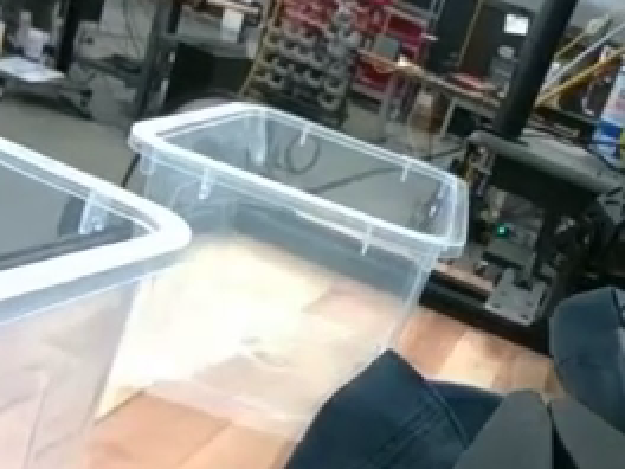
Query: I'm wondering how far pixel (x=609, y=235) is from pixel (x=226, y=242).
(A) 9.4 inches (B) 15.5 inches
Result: B
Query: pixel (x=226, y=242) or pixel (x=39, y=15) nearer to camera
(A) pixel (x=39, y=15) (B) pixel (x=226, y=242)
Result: B
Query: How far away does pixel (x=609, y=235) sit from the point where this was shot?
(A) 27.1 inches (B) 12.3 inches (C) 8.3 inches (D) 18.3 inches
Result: A
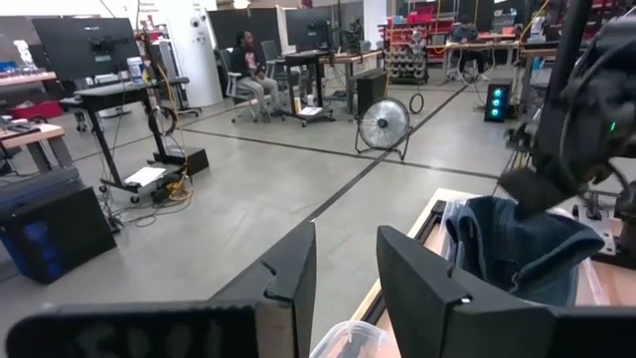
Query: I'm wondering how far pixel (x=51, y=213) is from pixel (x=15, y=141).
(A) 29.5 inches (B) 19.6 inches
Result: B
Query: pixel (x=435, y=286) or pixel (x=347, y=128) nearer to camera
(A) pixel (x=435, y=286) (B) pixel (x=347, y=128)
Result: A
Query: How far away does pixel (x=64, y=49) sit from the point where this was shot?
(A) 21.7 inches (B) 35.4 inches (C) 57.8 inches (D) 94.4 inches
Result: D
